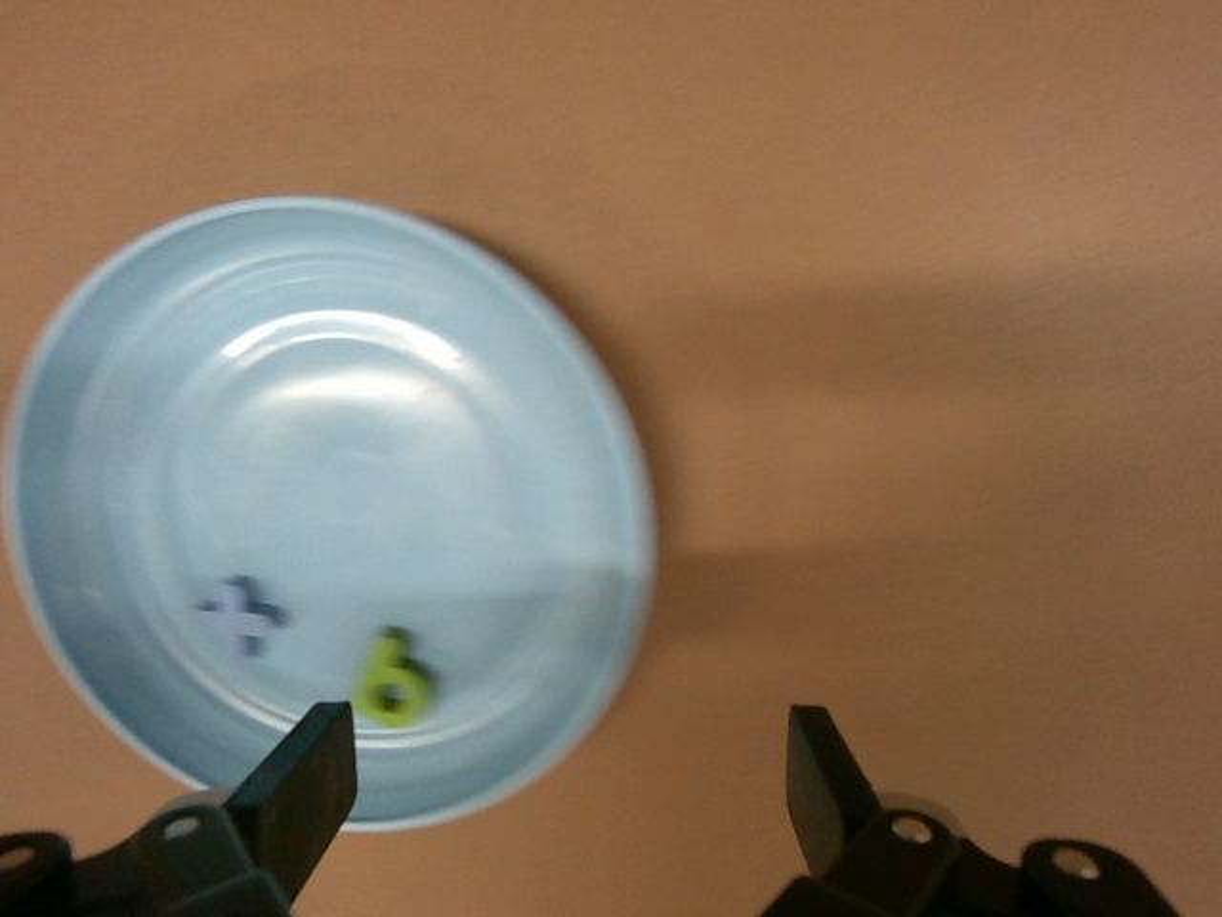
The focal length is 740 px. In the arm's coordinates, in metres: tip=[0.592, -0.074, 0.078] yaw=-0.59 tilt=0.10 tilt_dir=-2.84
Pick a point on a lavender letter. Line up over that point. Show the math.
Lavender letter: at (239, 616)
Spot straight below the gripper: (597, 632)
Offset right in the picture ~ -0.121 m
Offset up in the picture ~ 0.001 m
Picture right, in the arm's axes = (cos(yaw), sin(yaw)) = (cos(-0.59), sin(-0.59)) = (0.831, -0.556)
Picture up, in the arm's axes = (-sin(yaw), cos(yaw)) = (0.556, 0.831)
Move = offset right * picture right + offset up * picture up = -0.121 * (0.831, -0.556) + 0.001 * (0.556, 0.831) = (-0.100, 0.068) m
New position = tip + move = (0.592, -0.074) + (-0.100, 0.068) = (0.492, -0.006) m
Length of the move = sqrt((-0.100)**2 + 0.068**2) = 0.121 m
Lined up to begin with (within 0.02 m)? 0.121 >= 0.02, so no
